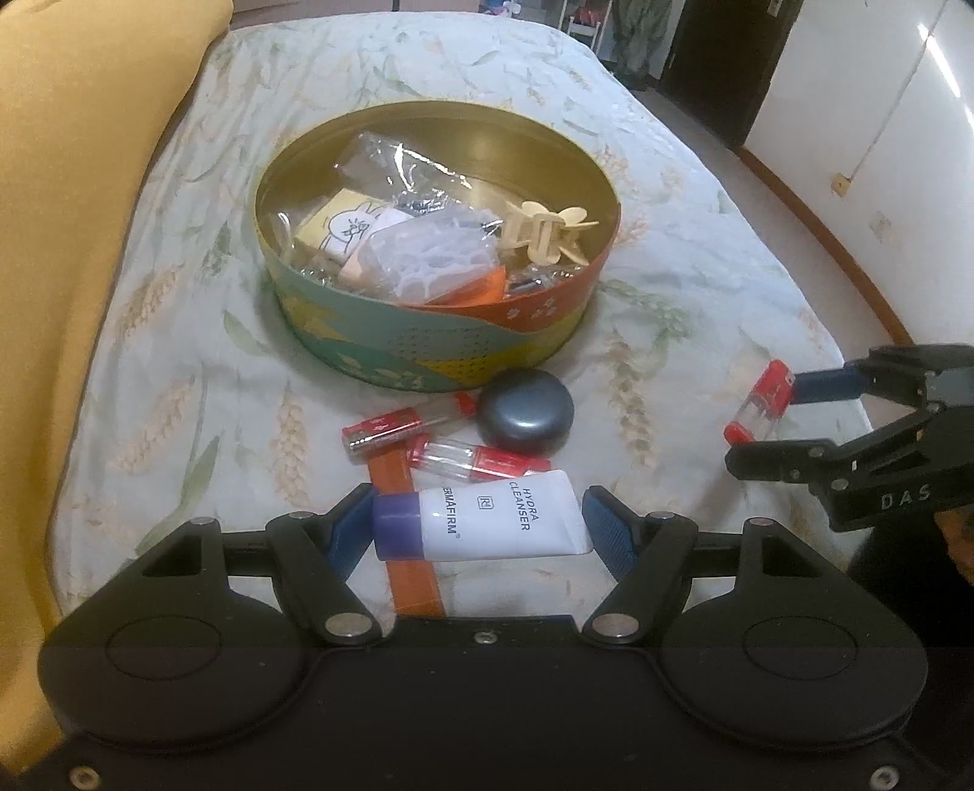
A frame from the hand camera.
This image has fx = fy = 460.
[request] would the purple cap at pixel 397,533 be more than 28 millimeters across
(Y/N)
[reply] N
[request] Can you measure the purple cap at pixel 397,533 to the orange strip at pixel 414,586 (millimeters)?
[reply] 104
